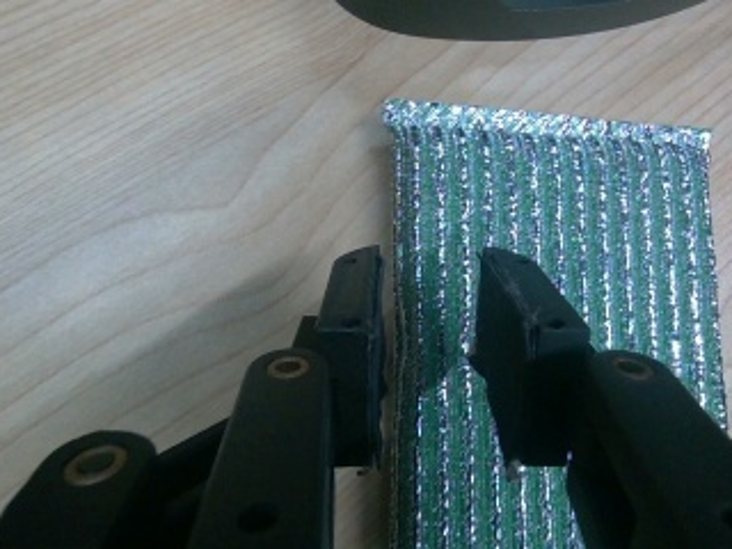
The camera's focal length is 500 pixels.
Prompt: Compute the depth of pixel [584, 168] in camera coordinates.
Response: 12.7 cm

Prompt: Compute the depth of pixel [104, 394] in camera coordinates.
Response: 12.2 cm

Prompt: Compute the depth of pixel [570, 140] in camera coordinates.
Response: 12.9 cm

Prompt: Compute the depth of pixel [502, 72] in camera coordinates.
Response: 14.7 cm

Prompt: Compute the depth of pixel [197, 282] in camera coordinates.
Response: 12.8 cm

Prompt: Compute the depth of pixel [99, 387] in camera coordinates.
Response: 12.2 cm

